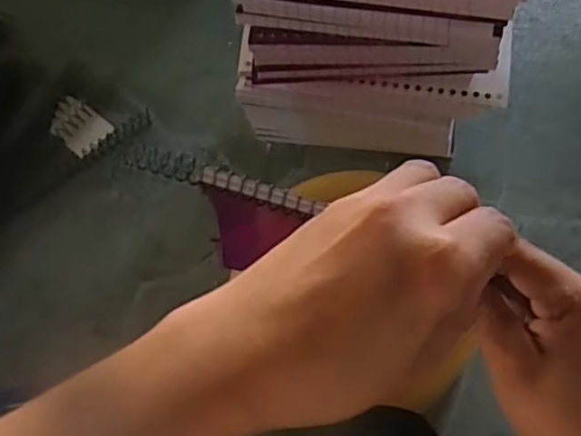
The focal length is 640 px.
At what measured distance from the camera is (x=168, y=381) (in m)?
0.198

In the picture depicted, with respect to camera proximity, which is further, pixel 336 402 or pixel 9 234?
pixel 9 234

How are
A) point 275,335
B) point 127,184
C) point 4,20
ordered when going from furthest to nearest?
point 4,20
point 127,184
point 275,335

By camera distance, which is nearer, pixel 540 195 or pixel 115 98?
pixel 540 195

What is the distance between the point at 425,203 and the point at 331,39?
0.155 meters

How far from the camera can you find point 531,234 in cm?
38.2

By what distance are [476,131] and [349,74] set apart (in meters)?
0.120

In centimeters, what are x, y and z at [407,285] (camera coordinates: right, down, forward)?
(3.5, 2.0, 19.0)

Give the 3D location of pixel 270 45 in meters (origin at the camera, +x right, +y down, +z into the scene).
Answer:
(-0.010, -0.092, 0.338)

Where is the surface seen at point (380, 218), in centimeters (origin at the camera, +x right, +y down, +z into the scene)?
(2.8, 0.0, 19.6)

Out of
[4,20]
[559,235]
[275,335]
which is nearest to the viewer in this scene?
[275,335]

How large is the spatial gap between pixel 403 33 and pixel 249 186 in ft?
0.361

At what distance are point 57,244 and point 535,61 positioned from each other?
1.152 ft

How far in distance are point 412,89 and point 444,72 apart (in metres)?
0.020

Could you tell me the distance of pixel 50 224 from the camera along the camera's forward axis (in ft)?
1.384

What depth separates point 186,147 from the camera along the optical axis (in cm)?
44.0

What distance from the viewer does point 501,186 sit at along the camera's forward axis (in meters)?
0.402

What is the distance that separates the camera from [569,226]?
1.262 feet

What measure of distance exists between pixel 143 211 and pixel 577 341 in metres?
0.278

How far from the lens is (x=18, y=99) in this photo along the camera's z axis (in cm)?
45.7

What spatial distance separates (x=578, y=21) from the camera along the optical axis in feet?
1.509

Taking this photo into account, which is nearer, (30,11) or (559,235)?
(559,235)

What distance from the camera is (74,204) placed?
426 mm
